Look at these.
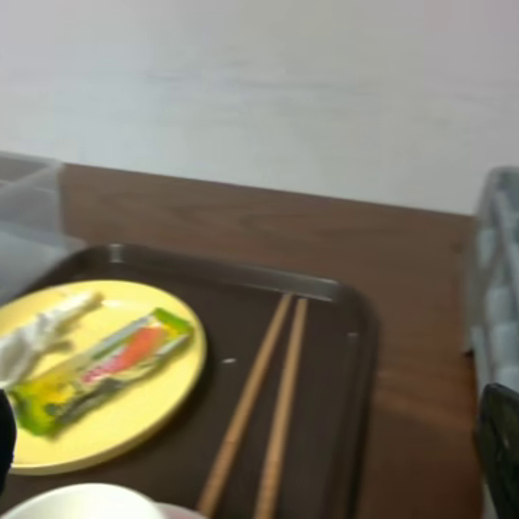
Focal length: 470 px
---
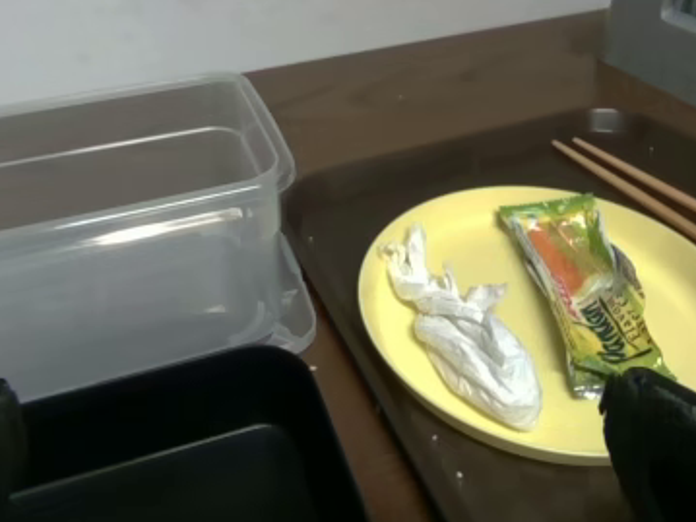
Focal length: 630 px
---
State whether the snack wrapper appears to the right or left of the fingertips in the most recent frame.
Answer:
right
